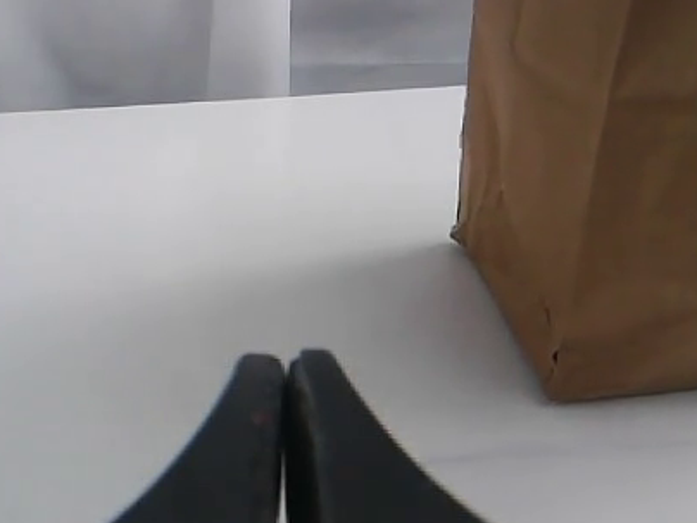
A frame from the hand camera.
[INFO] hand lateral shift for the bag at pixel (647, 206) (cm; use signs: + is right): +13.4
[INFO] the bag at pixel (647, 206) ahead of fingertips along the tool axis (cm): 19.6
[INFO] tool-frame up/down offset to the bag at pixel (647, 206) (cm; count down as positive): +3.4
